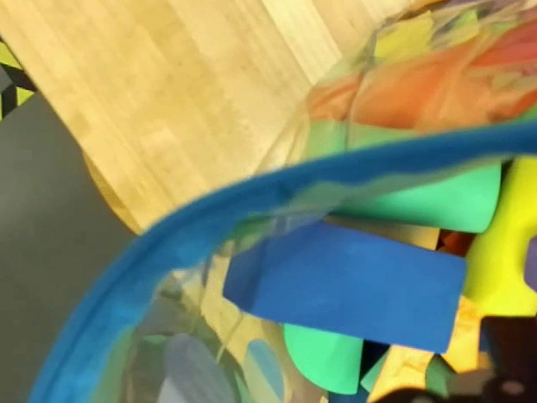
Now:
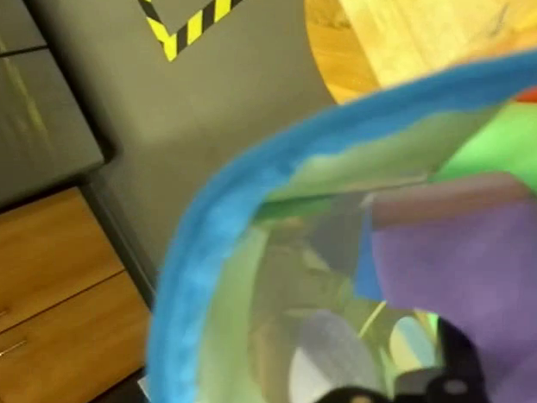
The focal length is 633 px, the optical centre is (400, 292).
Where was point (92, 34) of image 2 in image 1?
out of view
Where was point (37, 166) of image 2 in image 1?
out of view
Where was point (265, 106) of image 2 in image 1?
[54, 211]
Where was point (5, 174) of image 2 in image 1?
out of view
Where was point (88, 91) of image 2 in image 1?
out of view
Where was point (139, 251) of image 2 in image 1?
out of view
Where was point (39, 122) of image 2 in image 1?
out of view
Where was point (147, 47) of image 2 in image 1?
out of view
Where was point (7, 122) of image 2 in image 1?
out of view
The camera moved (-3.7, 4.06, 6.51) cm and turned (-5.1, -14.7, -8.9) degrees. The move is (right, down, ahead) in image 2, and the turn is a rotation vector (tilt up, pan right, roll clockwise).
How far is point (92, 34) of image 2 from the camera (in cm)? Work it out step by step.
Same point in image 1: out of view, so can't triangulate
Depth ≈ 206.6 cm
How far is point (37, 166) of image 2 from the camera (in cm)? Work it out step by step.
Same point in image 1: out of view, so can't triangulate
Depth ≈ 211.7 cm
